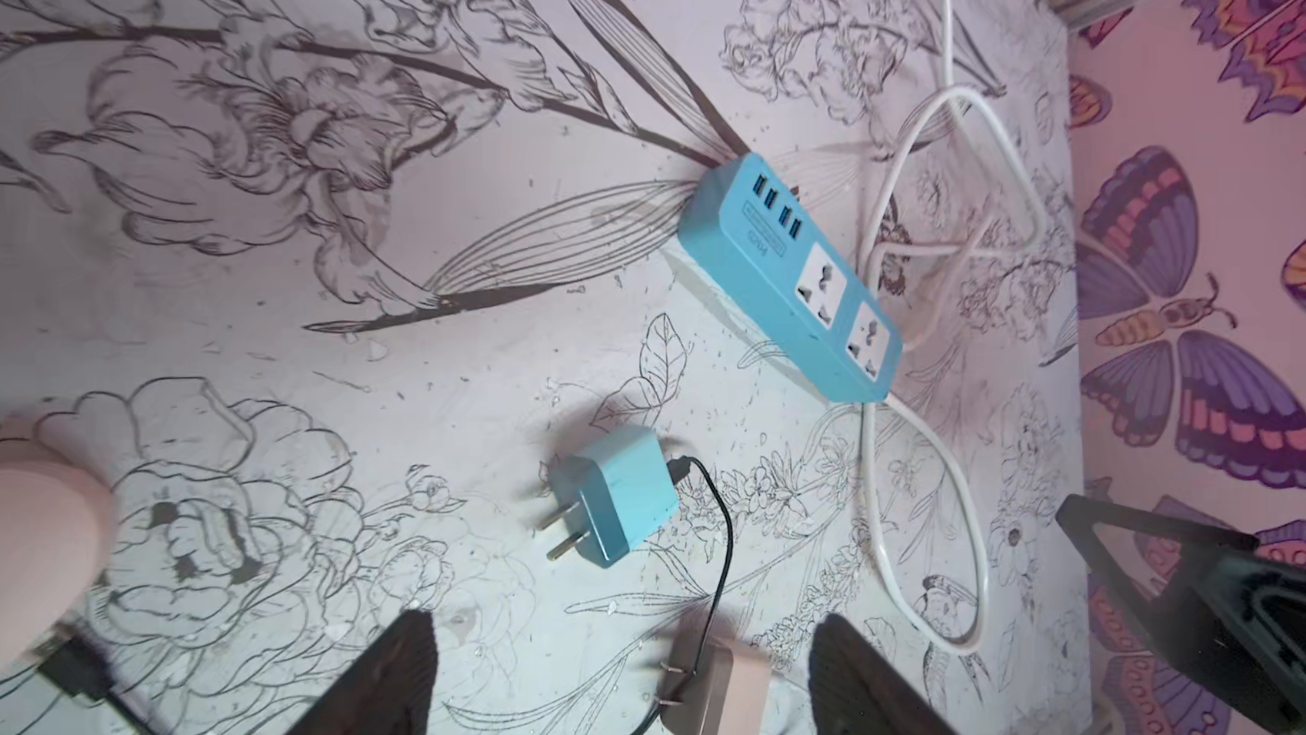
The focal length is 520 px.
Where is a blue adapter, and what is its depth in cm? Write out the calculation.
Position in the image: (614, 497)
Opposite edges: (563, 521), (669, 471)
Apparent span = sqrt((669 - 563)**2 + (521 - 471)**2) = 117 px
Actual span ~ 5.0 cm
Depth = focal length * actual span / apparent span = 520 * 5.0 / 117 = 22.2 cm
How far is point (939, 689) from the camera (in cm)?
38.6
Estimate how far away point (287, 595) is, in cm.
17.3
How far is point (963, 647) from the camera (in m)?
0.40
